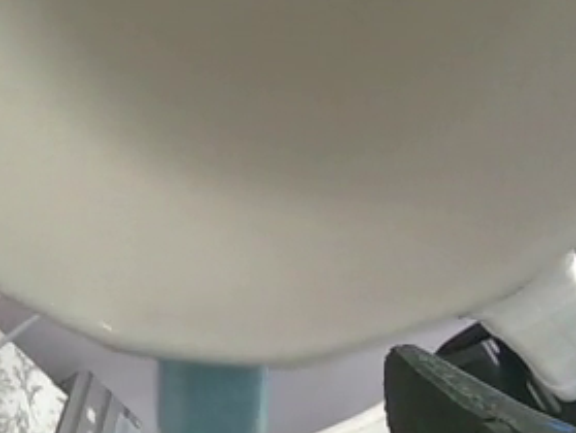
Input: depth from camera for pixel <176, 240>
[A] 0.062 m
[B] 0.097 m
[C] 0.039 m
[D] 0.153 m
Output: B
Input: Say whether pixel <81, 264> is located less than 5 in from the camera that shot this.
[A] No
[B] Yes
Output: B
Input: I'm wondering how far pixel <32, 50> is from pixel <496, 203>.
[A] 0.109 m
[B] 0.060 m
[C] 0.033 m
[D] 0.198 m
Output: B
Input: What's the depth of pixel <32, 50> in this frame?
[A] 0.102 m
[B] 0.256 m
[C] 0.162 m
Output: A
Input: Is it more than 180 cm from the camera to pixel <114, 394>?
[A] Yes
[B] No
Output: B
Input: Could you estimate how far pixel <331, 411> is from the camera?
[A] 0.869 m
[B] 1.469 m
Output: A
